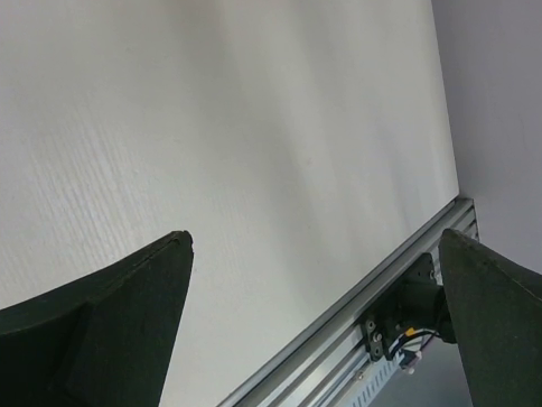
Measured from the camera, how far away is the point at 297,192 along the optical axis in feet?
1.559

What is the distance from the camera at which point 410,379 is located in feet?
2.142

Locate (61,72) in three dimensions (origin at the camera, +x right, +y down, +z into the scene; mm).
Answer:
(-143, -90, 307)

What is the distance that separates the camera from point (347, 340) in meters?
0.542

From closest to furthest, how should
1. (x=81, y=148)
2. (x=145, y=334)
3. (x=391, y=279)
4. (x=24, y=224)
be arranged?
(x=145, y=334)
(x=24, y=224)
(x=81, y=148)
(x=391, y=279)

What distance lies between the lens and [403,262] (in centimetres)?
63.1

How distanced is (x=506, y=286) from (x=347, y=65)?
483 mm

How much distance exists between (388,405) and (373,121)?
15.58 inches

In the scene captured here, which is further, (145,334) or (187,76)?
(187,76)

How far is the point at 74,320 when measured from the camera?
0.274ft

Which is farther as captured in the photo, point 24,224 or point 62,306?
point 24,224

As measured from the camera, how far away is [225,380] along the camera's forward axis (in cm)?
41.4

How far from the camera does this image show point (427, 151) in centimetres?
68.8

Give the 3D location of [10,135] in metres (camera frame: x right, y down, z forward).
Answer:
(-0.164, -0.043, 0.289)

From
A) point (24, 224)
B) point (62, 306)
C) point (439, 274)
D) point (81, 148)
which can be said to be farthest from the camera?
point (439, 274)

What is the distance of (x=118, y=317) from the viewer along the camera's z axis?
0.328ft

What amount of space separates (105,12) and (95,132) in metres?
0.089

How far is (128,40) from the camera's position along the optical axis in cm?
33.9

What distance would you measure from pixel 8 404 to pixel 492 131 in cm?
81.8

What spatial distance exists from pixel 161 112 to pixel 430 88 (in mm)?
495

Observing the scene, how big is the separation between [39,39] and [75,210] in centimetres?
11.6

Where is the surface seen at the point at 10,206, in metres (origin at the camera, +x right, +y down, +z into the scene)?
(-0.164, 0.002, 0.290)

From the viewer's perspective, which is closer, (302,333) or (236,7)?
(236,7)
